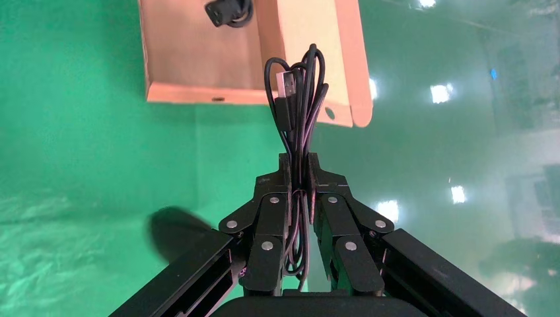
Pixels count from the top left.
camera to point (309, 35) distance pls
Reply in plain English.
The depth of point (309, 35) is 48.5 centimetres.
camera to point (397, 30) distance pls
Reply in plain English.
The depth of point (397, 30) is 63.2 centimetres.
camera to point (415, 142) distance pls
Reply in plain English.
The depth of point (415, 142) is 61.3 centimetres.
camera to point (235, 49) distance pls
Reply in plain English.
The depth of point (235, 49) is 42.0 centimetres.
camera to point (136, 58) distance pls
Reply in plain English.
The depth of point (136, 58) is 36.2 centimetres.
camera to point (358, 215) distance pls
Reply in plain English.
The depth of point (358, 215) is 10.6 centimetres.
